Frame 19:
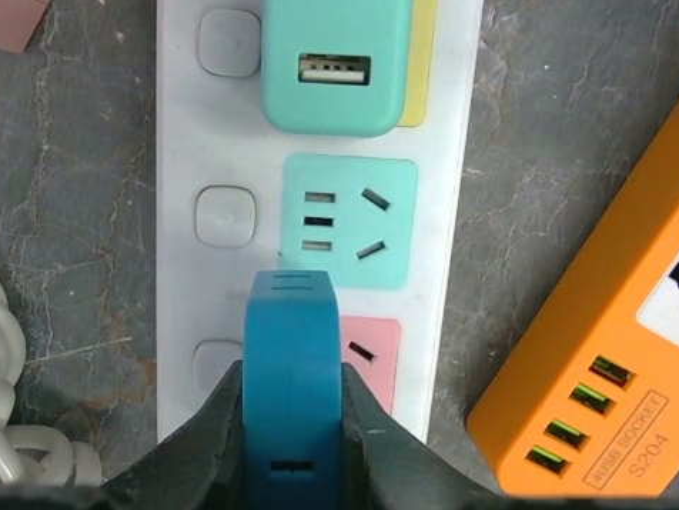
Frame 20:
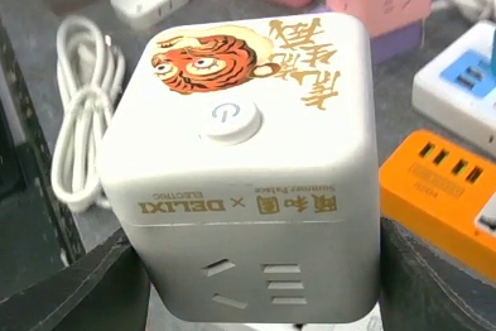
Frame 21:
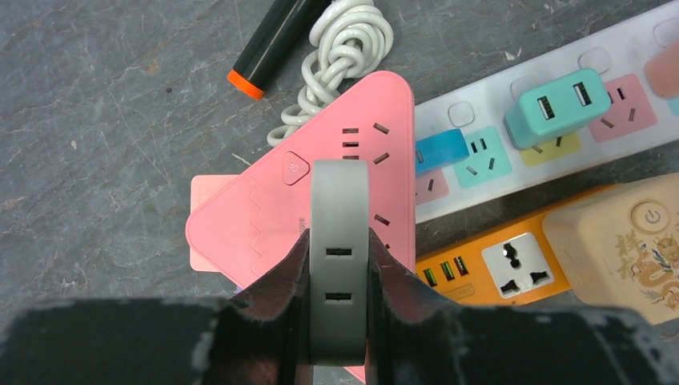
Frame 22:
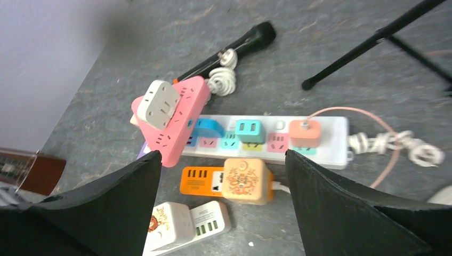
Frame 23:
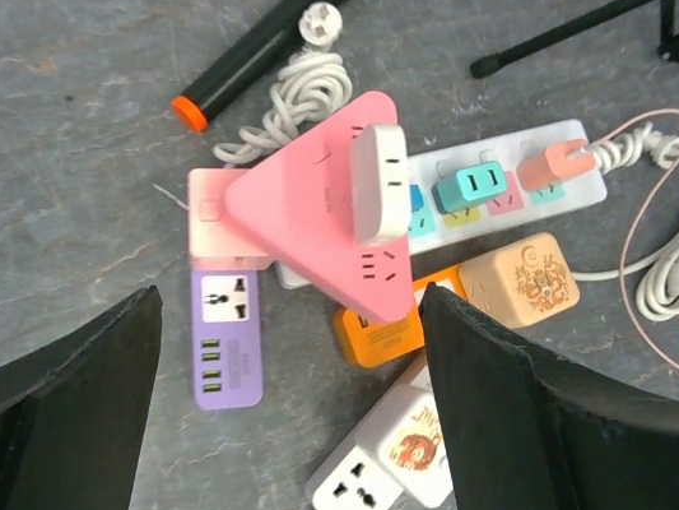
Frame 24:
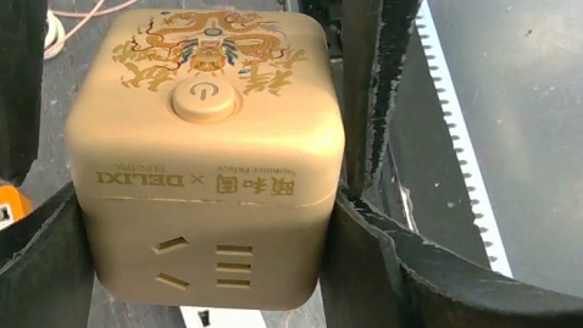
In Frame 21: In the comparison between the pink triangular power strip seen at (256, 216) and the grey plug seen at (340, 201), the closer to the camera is the grey plug.
